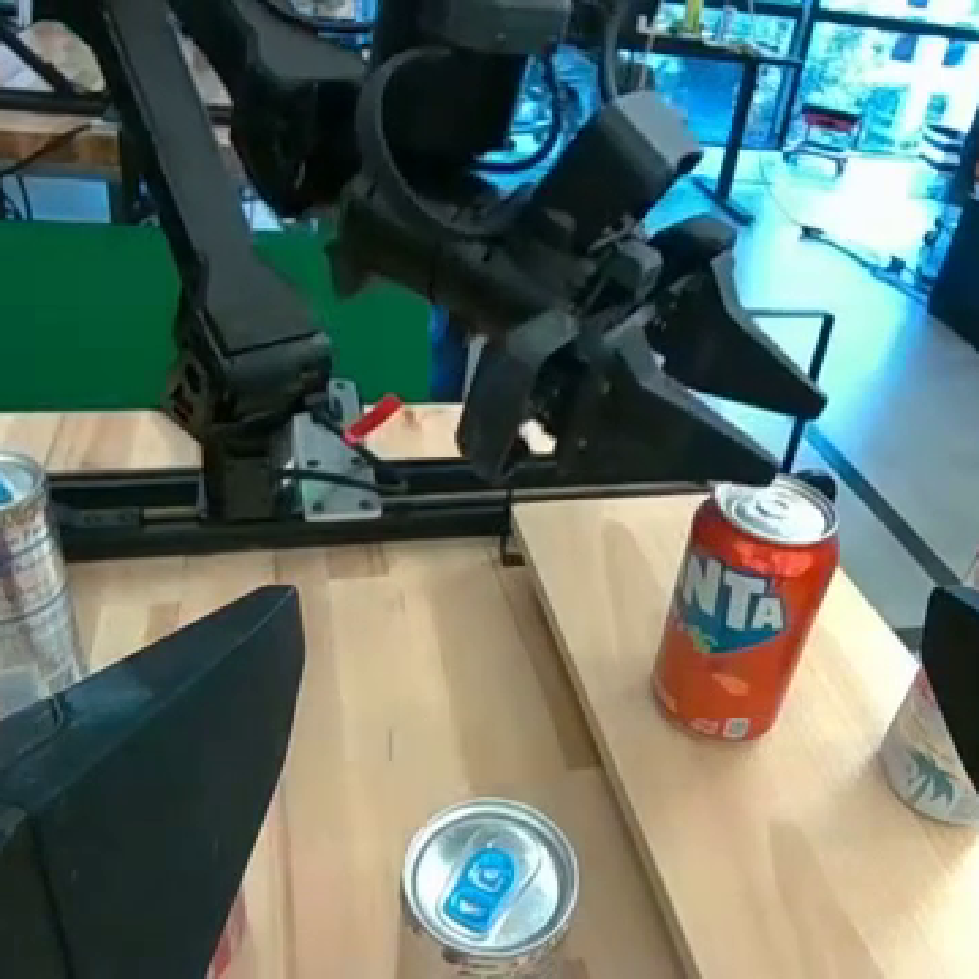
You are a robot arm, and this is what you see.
The longest side of the orange can at (760, 556) is approximately 130 millimetres.
The orange can at (760, 556) has a width of 61 millimetres.
